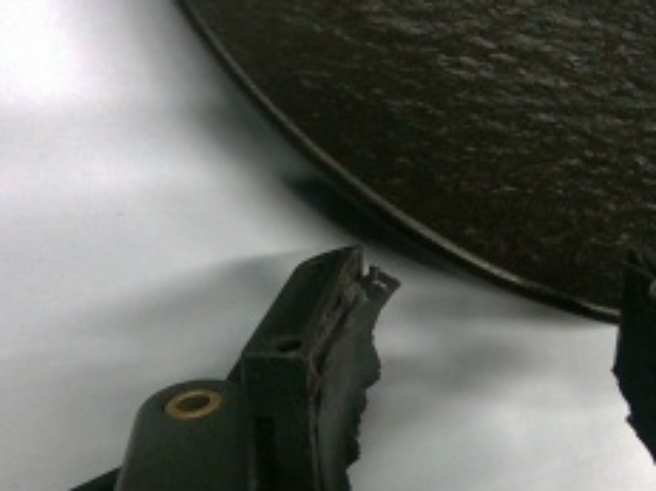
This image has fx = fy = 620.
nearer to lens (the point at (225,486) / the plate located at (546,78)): the point at (225,486)
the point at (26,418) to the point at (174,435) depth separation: 34 millimetres
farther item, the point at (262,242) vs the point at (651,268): the point at (262,242)
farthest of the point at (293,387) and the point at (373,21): the point at (373,21)
